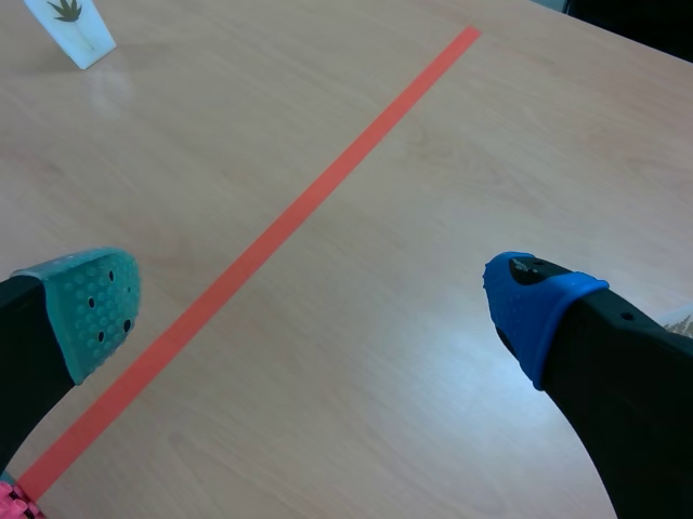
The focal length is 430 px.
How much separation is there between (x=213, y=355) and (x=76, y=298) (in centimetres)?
23.6

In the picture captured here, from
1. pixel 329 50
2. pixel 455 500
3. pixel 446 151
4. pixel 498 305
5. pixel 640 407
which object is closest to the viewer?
pixel 640 407

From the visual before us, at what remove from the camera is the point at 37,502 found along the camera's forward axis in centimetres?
26.6

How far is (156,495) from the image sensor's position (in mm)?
270

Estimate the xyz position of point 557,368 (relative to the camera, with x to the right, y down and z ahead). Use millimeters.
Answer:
(43, 24, 89)

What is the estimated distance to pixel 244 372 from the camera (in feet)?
1.011

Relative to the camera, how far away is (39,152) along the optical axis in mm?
396

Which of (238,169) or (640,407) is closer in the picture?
(640,407)

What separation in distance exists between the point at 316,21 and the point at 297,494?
19.21 inches

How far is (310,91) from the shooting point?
0.442m

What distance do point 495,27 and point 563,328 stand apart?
0.522m

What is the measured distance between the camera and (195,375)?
0.306 meters

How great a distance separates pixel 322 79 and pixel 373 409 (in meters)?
0.338

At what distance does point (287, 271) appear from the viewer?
0.346m

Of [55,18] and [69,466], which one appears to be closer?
[69,466]

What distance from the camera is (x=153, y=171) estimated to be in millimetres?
390

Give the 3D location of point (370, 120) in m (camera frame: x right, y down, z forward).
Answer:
(0.018, -0.138, 0.425)

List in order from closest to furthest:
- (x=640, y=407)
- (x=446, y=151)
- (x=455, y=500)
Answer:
1. (x=640, y=407)
2. (x=455, y=500)
3. (x=446, y=151)

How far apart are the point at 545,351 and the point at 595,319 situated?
1.7cm

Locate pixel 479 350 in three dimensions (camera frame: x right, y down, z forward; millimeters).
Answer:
(96, 71, 321)

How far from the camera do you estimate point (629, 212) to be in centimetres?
38.3

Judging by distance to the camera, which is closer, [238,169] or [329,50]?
[238,169]

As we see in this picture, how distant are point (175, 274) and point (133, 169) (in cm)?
12.2
